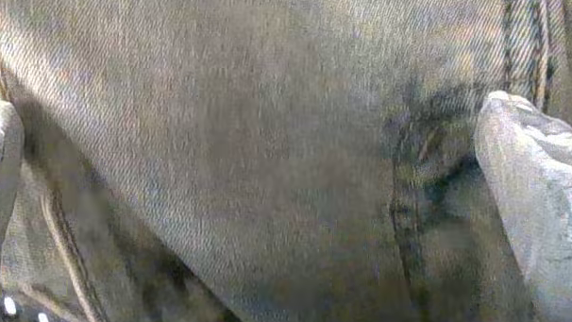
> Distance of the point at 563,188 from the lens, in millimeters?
Close to 98 millimeters.
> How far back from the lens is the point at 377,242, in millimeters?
Around 180 millimeters.
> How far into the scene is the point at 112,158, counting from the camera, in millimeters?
Close to 144 millimeters.
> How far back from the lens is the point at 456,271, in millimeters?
Roughly 180 millimeters.
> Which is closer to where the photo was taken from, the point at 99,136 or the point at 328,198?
I'd say the point at 99,136.
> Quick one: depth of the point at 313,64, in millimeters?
Roughly 183 millimeters.
